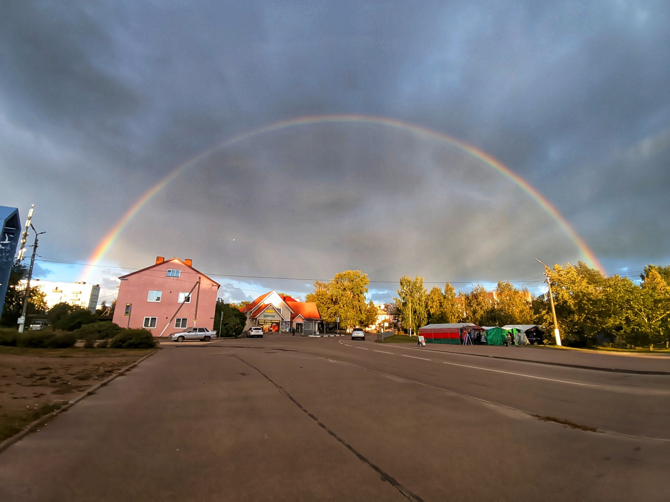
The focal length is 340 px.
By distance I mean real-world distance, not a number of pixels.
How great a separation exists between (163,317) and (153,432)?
43.9 m

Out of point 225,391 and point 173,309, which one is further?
point 173,309

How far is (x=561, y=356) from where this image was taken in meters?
23.8

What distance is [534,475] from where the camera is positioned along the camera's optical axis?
14.1 feet

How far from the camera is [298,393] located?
9.08 metres

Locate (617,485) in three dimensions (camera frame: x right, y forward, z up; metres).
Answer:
(3.31, 4.02, -2.75)

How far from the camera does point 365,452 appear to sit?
16.1 ft

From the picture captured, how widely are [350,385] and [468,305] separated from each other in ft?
207

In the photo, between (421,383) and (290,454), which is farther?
(421,383)

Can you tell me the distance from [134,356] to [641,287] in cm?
4736

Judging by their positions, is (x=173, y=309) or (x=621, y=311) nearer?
(x=621, y=311)

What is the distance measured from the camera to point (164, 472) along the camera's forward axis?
409cm

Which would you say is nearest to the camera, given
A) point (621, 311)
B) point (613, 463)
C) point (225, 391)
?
point (613, 463)

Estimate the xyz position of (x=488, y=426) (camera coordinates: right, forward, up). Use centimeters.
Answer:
(284, 635, -325)

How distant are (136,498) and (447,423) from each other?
17.0 ft

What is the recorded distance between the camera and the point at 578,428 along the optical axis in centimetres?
630

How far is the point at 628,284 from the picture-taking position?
42531mm

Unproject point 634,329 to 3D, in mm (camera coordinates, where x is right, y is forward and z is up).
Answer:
(31014, 35562, -8147)

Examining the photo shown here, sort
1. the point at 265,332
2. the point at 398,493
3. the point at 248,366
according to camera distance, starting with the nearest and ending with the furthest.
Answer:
the point at 398,493 < the point at 248,366 < the point at 265,332

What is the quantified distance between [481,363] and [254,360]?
38.4 ft

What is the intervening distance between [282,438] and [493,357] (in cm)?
2038

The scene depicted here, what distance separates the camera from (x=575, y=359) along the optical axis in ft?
67.8

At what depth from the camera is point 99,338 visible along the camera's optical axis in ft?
80.1
